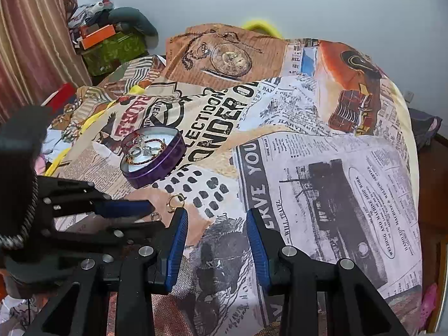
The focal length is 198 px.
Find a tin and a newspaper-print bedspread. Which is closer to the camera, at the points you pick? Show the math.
Tin: at (170, 159), depth: about 27.1 cm
Newspaper-print bedspread: at (332, 178), depth: about 21.2 cm
Comparison: 21.2 < 27.1
Closer: newspaper-print bedspread
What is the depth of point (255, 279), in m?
0.141
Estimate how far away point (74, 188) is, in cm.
15.9
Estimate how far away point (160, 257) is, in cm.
7.6
